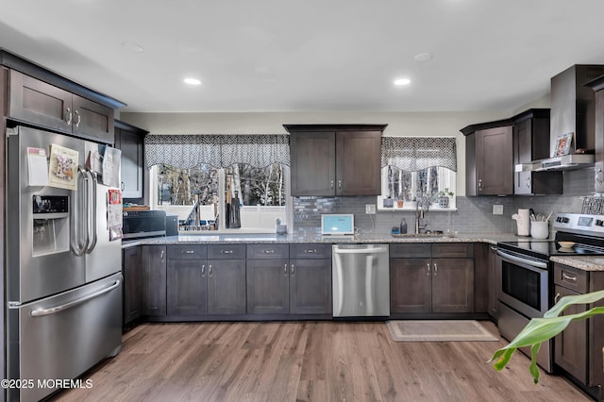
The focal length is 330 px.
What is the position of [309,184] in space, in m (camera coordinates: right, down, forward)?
(0.09, -0.20, 3.96)

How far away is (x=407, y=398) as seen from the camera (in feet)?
7.27

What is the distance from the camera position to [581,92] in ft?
9.09

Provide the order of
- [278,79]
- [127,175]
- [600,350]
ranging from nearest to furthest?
[600,350]
[278,79]
[127,175]

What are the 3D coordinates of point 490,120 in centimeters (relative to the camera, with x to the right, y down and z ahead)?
(240, -103, 418)

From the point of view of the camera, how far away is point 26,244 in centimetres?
201

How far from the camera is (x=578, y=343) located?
223 cm

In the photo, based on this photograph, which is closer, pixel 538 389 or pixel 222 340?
pixel 538 389

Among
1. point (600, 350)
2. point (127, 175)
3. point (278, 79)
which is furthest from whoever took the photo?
point (127, 175)

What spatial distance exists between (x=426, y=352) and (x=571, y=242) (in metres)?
1.54

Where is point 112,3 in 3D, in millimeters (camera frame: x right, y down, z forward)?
(-1136, -1187, 1971)

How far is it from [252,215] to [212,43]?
7.68 feet

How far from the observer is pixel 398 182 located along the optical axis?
14.0 feet

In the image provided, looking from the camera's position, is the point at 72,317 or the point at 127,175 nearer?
the point at 72,317

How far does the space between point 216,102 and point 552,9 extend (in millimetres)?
3118

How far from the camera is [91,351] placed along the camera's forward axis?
8.18 feet

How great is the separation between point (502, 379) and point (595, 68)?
2.65m

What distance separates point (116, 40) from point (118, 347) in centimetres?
250

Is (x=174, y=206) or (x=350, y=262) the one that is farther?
(x=174, y=206)

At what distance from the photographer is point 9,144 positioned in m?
1.97

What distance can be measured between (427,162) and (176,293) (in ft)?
11.1

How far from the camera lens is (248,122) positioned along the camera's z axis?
14.0 ft

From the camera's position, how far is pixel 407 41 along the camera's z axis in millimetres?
2410
